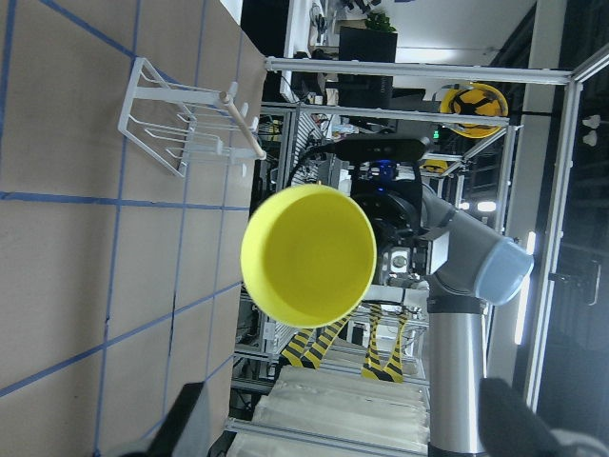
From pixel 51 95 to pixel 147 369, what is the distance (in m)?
0.562

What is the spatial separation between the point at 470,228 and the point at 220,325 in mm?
943

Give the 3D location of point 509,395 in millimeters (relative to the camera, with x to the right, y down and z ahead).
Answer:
(59, 49, 130)

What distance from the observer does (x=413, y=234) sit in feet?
1.300

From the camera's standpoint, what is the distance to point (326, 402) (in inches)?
73.94

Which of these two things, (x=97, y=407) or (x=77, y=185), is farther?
(x=97, y=407)

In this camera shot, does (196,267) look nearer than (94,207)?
No

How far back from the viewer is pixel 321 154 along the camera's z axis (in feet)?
1.638

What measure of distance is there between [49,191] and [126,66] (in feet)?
0.821

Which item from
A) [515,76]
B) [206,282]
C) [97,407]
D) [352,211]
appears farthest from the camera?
[515,76]

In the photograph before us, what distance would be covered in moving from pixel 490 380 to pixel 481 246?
1.163 ft

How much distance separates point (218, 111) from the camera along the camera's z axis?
1025mm

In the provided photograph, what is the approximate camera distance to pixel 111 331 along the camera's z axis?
2.461 feet

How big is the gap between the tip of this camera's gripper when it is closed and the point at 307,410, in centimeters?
178.9

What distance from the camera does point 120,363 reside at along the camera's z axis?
2.574ft

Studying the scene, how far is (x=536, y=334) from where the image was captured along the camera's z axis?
48.59 inches

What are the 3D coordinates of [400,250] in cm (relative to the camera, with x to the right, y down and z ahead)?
(7.1, 1.6, 33.5)

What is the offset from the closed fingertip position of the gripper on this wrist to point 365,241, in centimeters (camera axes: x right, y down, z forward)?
(2.1, -5.1, 8.8)

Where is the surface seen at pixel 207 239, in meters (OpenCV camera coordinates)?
(-0.250, 0.023, 1.111)

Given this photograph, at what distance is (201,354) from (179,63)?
71.5 cm

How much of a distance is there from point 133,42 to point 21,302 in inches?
16.89

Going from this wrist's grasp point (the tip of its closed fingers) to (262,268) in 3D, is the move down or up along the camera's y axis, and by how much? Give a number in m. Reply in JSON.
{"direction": "up", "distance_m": 0.037}

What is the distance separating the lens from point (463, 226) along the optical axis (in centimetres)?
47.8

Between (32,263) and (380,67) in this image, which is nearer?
(32,263)

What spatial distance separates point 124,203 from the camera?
0.740 m

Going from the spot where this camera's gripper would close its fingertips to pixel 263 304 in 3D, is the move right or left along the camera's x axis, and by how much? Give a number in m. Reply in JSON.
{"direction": "left", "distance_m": 0.035}

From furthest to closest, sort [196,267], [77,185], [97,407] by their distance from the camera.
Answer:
[196,267], [97,407], [77,185]
